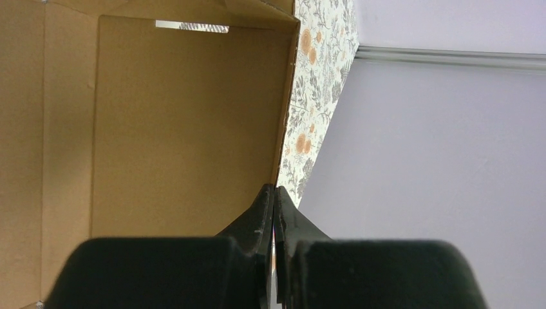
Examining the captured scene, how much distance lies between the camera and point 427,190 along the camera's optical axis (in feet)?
1.947

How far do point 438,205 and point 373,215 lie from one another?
13.2 cm

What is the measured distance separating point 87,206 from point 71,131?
0.184 feet

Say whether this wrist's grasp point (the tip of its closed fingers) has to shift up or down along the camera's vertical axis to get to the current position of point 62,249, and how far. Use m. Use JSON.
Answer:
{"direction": "down", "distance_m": 0.045}

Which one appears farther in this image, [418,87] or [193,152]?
[418,87]

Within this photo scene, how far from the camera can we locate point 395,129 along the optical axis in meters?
0.672

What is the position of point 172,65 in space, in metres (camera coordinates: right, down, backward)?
(-0.064, -0.058, -0.174)

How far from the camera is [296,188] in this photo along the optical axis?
57.1cm

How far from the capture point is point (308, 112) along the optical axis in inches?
21.31

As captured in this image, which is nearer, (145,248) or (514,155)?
(145,248)

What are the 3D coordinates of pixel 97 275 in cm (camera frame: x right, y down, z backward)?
(-2.0, 1.3, -3.1)

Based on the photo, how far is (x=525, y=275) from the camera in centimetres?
48.7

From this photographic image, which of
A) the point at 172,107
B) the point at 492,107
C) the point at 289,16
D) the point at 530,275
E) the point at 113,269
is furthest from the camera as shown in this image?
the point at 492,107

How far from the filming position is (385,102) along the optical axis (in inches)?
27.97

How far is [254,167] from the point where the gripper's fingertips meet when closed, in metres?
0.028

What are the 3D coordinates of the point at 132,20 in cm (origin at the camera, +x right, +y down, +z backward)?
(-9.0, -8.7, -17.4)

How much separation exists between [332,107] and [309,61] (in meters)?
0.196

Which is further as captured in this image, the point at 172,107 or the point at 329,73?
the point at 329,73

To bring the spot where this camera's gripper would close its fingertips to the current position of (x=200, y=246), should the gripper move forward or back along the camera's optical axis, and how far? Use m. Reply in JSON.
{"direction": "back", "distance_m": 0.116}

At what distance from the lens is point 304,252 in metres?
0.033

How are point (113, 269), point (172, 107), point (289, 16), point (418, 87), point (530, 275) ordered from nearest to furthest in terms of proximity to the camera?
point (113, 269), point (289, 16), point (172, 107), point (530, 275), point (418, 87)

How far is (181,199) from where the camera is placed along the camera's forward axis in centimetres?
18.3

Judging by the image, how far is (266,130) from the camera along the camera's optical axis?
0.170m

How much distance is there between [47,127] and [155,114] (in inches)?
2.39

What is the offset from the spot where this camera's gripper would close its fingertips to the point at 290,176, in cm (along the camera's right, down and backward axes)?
(2.8, 1.8, -38.2)

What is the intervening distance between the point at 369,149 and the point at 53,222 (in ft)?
2.039

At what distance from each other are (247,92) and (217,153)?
0.043 meters
